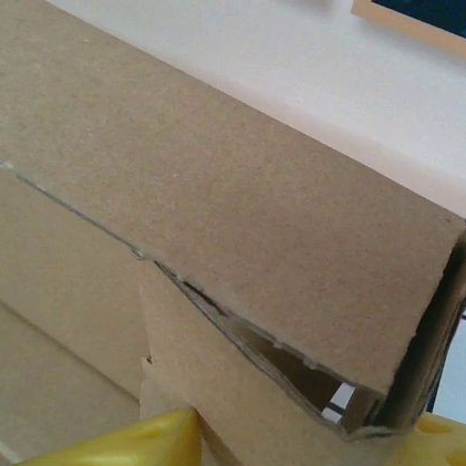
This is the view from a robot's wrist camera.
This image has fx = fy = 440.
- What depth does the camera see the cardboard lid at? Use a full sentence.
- The cardboard lid sits 6.8 centimetres from the camera.
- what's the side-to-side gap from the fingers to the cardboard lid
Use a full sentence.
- The sideways correction needed to align the end effector with the cardboard lid is 0.7 centimetres right.
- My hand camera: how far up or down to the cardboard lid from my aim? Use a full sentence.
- In the gripper's frame, the cardboard lid sits relative to its pointing line, up or down, at 4.2 centimetres up.
